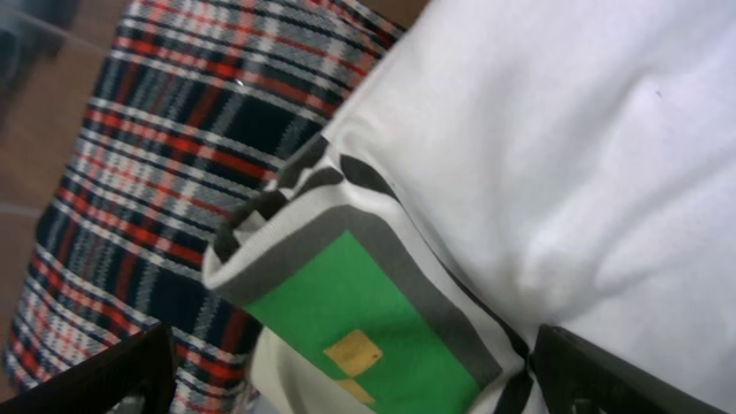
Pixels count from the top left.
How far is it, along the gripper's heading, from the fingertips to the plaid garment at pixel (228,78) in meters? 0.088m.
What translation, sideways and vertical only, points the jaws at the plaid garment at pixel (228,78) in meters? 0.056m left; 0.055m up.
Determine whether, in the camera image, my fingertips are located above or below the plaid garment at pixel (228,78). Below.
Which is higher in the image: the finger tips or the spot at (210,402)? The finger tips.
